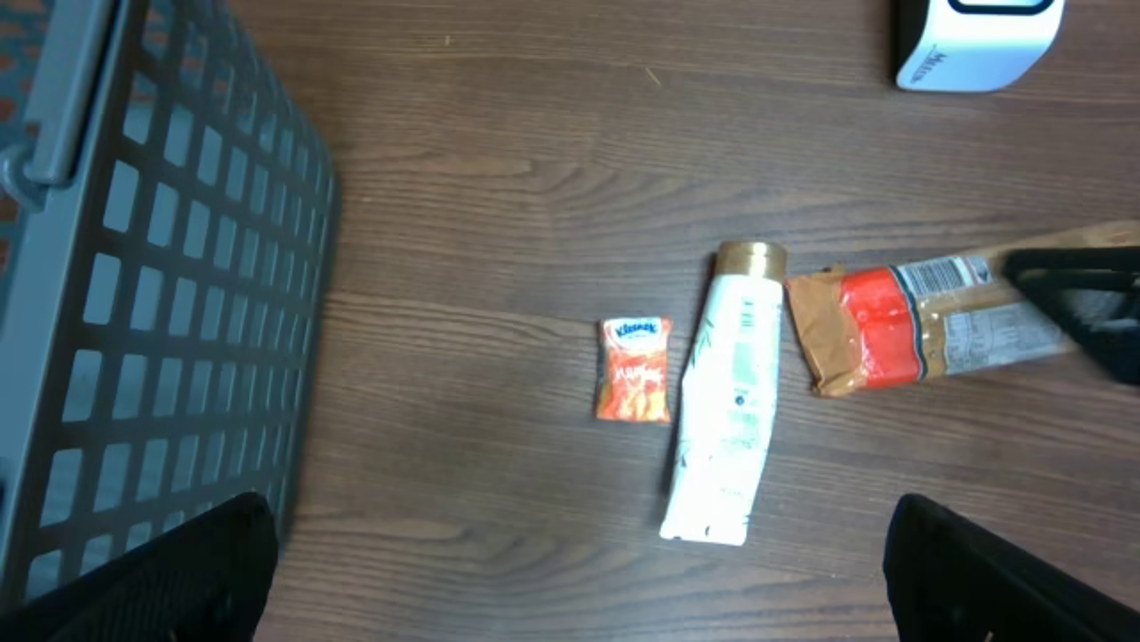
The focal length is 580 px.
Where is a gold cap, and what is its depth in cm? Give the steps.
Pixel: (745, 257)
Edge pixels: (719, 255), (786, 263)
Apparent size = sqrt((786 - 719)**2 + (263 - 255)**2) = 67 px
Physical size ~ 4.7 cm
Distance = focal length * physical size / apparent size = 580 * 4.7 / 67 = 40.7 cm
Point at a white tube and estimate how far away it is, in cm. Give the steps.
Pixel: (731, 380)
Edge pixels: (707, 540), (752, 242)
Apparent size = sqrt((752 - 707)**2 + (540 - 242)**2) = 301 px
Physical size ~ 20.8 cm
Distance = focal length * physical size / apparent size = 580 * 20.8 / 301 = 40.1 cm
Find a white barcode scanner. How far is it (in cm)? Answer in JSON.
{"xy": [971, 43], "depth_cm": 40.0}
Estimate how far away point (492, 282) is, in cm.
44.9
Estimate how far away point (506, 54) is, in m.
0.47
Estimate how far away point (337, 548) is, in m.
0.43
